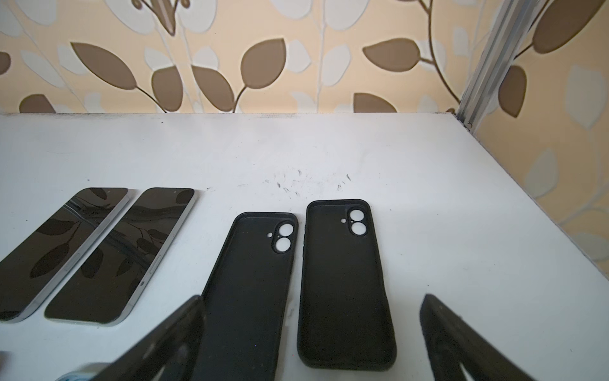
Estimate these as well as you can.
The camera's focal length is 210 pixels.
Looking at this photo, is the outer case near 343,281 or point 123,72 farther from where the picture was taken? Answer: Point 123,72, it's more distant.
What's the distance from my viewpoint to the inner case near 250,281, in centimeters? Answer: 20.2 cm, roughly.
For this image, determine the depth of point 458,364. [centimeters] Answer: I'd say 7.1 cm.
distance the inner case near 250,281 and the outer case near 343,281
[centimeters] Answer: I get 8.5 cm.
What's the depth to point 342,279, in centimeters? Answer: Depth: 19.5 cm.
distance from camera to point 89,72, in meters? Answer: Depth: 0.475 m.
